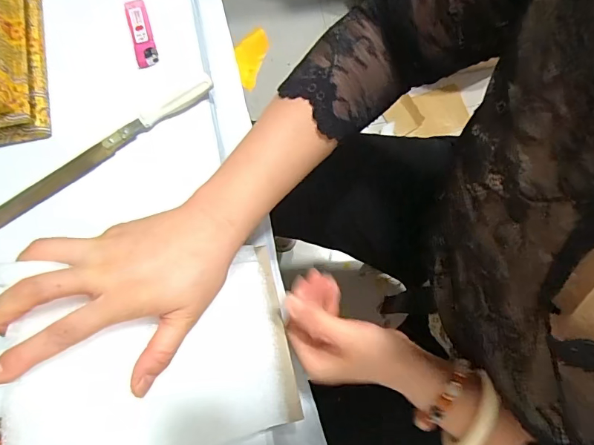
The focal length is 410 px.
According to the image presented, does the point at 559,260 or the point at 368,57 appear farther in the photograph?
the point at 368,57

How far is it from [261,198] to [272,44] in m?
1.138

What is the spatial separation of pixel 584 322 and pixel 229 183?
0.248m

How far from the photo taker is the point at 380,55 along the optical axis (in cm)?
33.5

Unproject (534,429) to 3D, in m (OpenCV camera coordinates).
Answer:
(0.148, 0.129, 0.244)

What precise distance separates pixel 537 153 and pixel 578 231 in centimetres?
5.1

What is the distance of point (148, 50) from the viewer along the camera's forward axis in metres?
0.436

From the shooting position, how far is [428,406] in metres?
0.337

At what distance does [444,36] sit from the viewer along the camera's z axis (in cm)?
30.3

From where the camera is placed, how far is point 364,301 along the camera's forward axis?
1146mm

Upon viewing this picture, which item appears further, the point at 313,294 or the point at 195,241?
the point at 313,294

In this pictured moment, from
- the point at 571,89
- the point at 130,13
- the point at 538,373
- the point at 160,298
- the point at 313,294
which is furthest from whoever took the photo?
the point at 130,13

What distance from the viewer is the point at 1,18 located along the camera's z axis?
16.43 inches

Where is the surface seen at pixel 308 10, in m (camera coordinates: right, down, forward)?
(0.040, -0.691, 1.368)

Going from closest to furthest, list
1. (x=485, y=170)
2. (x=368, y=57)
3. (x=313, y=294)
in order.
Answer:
1. (x=485, y=170)
2. (x=368, y=57)
3. (x=313, y=294)

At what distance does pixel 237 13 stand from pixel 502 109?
4.076 ft

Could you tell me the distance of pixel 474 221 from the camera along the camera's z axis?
0.926 ft

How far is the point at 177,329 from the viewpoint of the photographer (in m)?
0.304

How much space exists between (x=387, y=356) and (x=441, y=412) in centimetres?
6.3

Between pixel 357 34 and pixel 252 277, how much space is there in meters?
0.223

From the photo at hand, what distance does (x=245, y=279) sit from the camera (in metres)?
0.370

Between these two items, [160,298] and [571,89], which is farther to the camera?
[160,298]

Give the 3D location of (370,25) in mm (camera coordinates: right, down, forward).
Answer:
(59, -159, 335)
